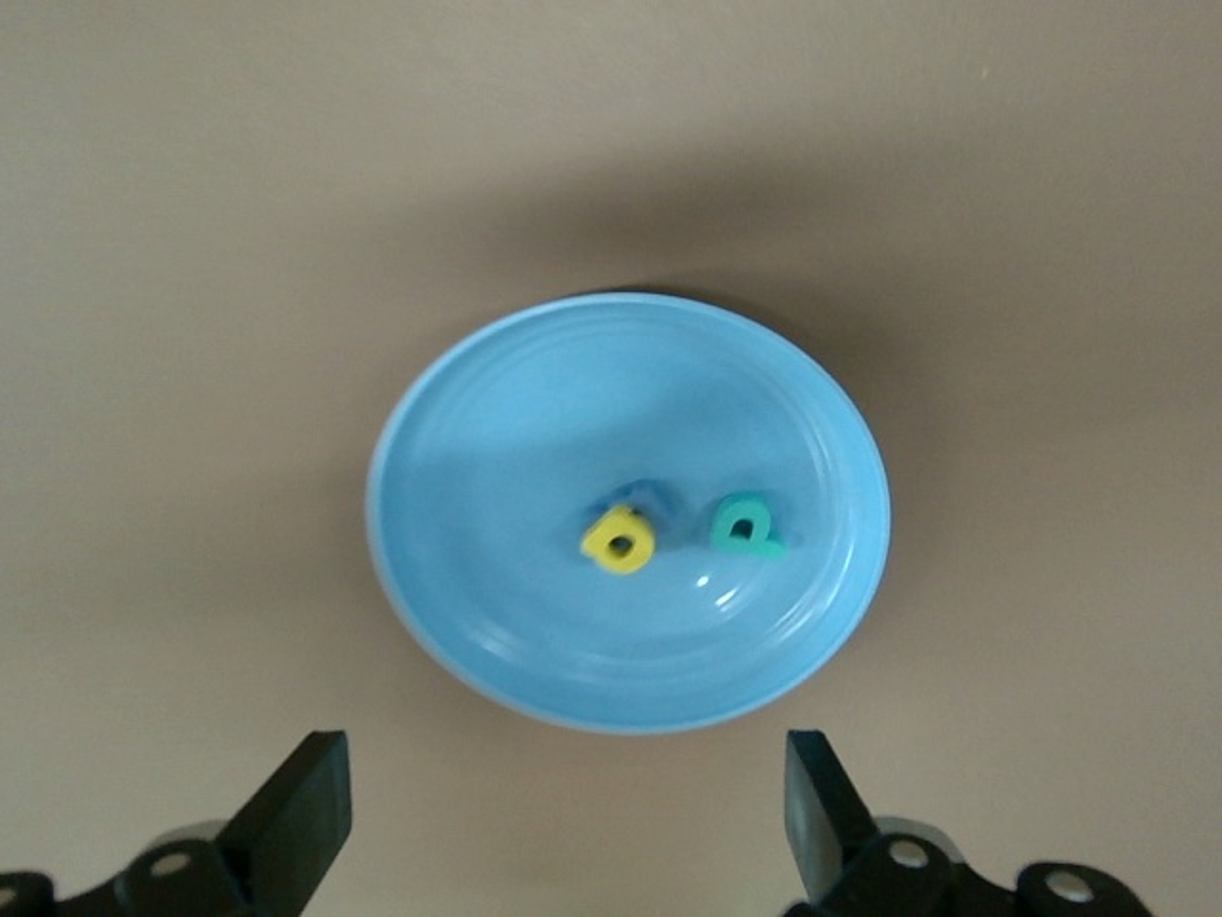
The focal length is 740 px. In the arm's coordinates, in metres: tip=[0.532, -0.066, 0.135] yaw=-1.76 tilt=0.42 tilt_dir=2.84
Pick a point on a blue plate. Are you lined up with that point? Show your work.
Blue plate: pixel (587, 400)
Where the gripper would land: (606, 448)
Error right in the image ≈ -0.007 m
Error up in the image ≈ 0.021 m
Image right, in the arm's axes = (cos(yaw), sin(yaw)) = (cos(-1.76), sin(-1.76)) = (-0.188, -0.982)
Image up, in the arm's axes = (-sin(yaw), cos(yaw)) = (0.982, -0.188)
Move = error right * image right + error up * image up = -0.007 * (-0.188, -0.982) + 0.021 * (0.982, -0.188) = (0.022, 0.003) m
Goal = tip + move = (0.532, -0.066) + (0.022, 0.003) = (0.554, -0.063) m
Length of the move = sqrt(0.022^2 + 0.003^2) = 0.022 m
Lined up (within 0.02 m)? 0.022 >= 0.02, so no
